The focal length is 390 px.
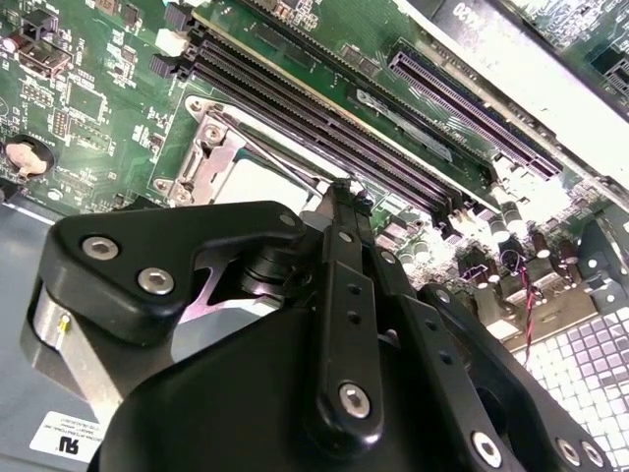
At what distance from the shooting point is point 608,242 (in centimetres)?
18.2

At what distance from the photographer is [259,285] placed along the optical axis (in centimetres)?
10.8

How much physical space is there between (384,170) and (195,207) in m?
0.111

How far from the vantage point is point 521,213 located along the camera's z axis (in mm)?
196

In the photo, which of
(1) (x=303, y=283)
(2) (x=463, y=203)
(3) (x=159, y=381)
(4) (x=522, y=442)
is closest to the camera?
(3) (x=159, y=381)

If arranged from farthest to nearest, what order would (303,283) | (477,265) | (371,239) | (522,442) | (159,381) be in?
1. (477,265)
2. (371,239)
3. (303,283)
4. (522,442)
5. (159,381)

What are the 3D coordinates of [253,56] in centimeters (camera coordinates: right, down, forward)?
(-1.9, -5.7, 12.4)

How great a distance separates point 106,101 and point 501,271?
22.6 cm

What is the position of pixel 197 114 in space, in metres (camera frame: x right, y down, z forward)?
(-0.052, -0.054, 0.176)

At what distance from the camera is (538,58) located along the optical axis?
0.082 meters

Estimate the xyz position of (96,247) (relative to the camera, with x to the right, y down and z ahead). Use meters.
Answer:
(-0.040, 0.002, 0.072)

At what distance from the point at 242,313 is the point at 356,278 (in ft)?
0.622

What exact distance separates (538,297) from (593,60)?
0.411ft

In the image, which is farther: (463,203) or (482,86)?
(463,203)

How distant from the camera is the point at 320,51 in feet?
0.490

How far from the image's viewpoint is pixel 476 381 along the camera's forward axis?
9.8 centimetres

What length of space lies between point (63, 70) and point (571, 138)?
0.194 metres

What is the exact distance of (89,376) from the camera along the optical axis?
2.73 inches

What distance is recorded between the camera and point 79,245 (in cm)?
7.1

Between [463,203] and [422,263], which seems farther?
[422,263]

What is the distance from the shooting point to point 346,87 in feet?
0.476

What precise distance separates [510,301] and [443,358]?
162 millimetres

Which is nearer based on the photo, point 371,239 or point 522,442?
point 522,442
